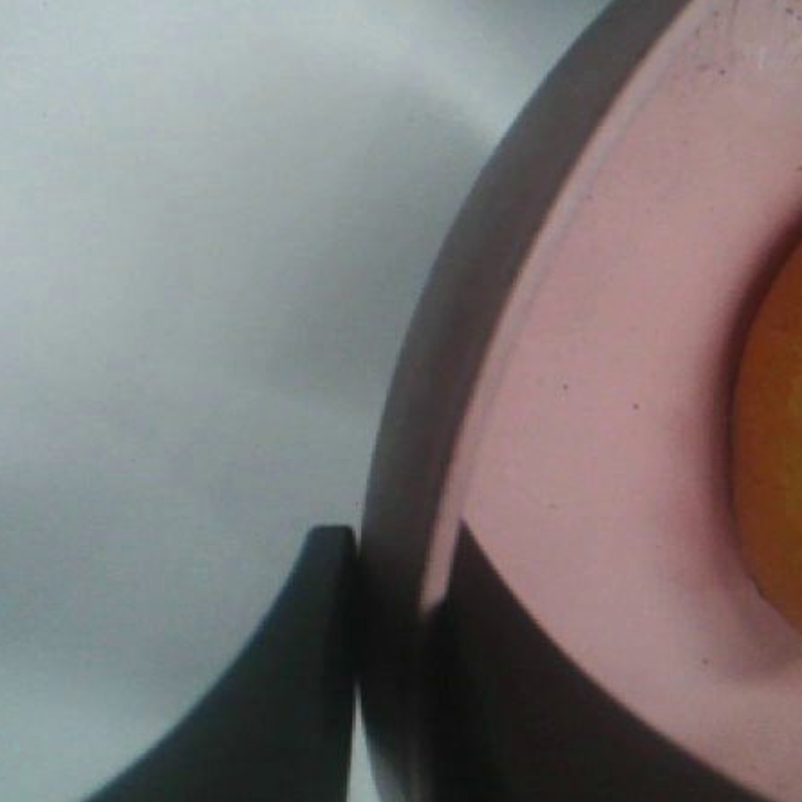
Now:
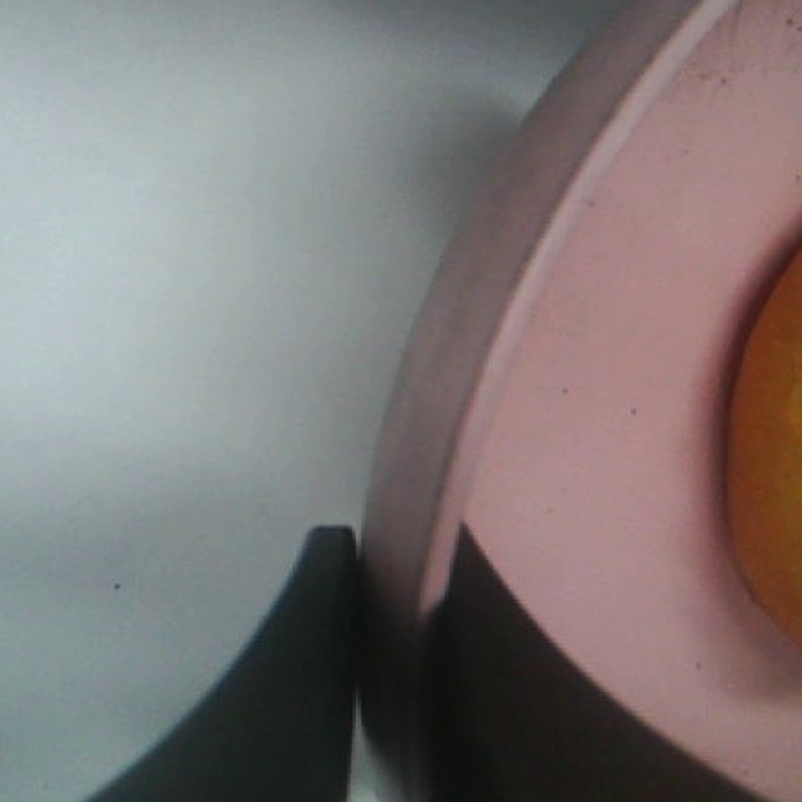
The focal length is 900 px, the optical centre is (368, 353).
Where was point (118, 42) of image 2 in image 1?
[512, 10]
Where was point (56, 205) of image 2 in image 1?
[472, 117]
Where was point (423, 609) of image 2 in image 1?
on the gripper
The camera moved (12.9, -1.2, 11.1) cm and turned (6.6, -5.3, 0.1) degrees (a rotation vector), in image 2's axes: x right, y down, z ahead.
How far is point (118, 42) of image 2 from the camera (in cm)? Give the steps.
Same point in image 1: (512, 10)
Lens distortion: small
Corrected for the turn = (512, 10) rotated by (-6.6, 5.3, -0.1) degrees = (592, 119)
Parallax in x = 592 − 118 = 474 px
Pixels from centre = 592 − 368 = 224 px
Depth = (focal length × move right − pixels from centre × move ahead) ÷ parallax = (900 × 12.9 − 224 × 11.1) ÷ 474 = (11610 − 2486.4) ÷ 474 = 9123.6 ÷ 474 = 19.2 cm
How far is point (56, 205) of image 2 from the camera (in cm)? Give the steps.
Same point in image 1: (472, 117)
Lens distortion: small
Corrected for the turn = (472, 117) rotated by (-6.6, 5.3, -0.1) degrees = (554, 222)
Parallax in x = 554 − 56 = 498 px
Pixels from centre = 554 − 368 = 186 px
Depth = (focal length × move right − pixels from centre × move ahead) ÷ parallax = (900 × 12.9 − 186 × 11.1) ÷ 498 = (11610 − 2064.6) ÷ 498 = 9545.4 ÷ 498 = 19.2 cm
